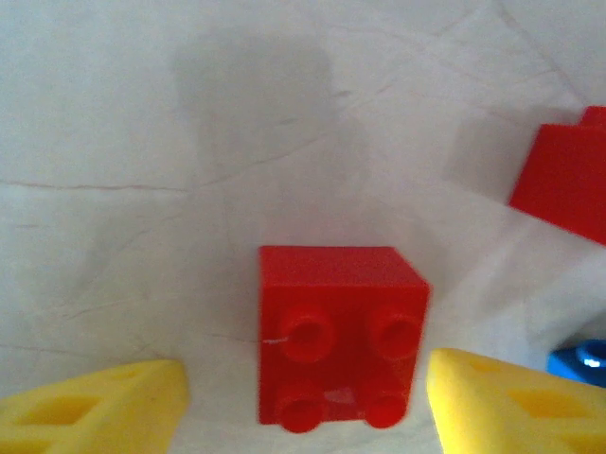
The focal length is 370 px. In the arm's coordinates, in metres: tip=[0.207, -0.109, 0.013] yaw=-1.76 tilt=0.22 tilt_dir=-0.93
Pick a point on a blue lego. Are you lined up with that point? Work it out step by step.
Blue lego: at (581, 363)
Spot straight below the gripper: (300, 368)
Error right in the image ≈ 0.070 m
Error up in the image ≈ -0.001 m
Image right, in the arm's axes = (cos(yaw), sin(yaw)) = (cos(-1.76), sin(-1.76)) = (-0.188, -0.982)
Image up, in the arm's axes = (-sin(yaw), cos(yaw)) = (0.982, -0.188)
Move = error right × image right + error up × image up = 0.070 × (-0.188, -0.982) + (-0.001) × (0.982, -0.188) = (-0.014, -0.069) m
New position = tip + move = (0.207, -0.109) + (-0.014, -0.069) = (0.193, -0.178) m
Distance to move = √((-0.014)² + (-0.069)²) = 0.070 m
Lined up (within 0.02 m)? 0.070 ≥ 0.02, so no
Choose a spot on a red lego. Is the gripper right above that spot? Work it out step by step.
Red lego: at (342, 309)
Spot straight below the gripper: (300, 368)
Error right in the image ≈ 0.004 m
Error up in the image ≈ 0.027 m
Image right, in the arm's axes = (cos(yaw), sin(yaw)) = (cos(-1.76), sin(-1.76)) = (-0.188, -0.982)
Image up, in the arm's axes = (-sin(yaw), cos(yaw)) = (0.982, -0.188)
Move = error right × image right + error up × image up = 0.004 × (-0.188, -0.982) + 0.027 × (0.982, -0.188) = (0.026, -0.009) m
New position = tip + move = (0.207, -0.109) + (0.026, -0.009) = (0.233, -0.118) m
Distance to move = √(0.026² + (-0.009)²) = 0.028 m
Lined up (within 0.02 m)? 0.028 ≥ 0.02, so no
